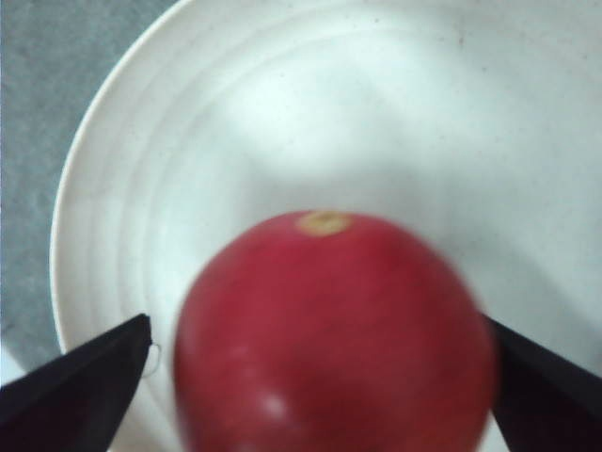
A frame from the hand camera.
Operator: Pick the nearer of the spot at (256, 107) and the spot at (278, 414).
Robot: spot at (278, 414)
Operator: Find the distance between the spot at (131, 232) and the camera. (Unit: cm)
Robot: 14.1
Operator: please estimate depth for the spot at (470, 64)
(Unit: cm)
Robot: 12.4
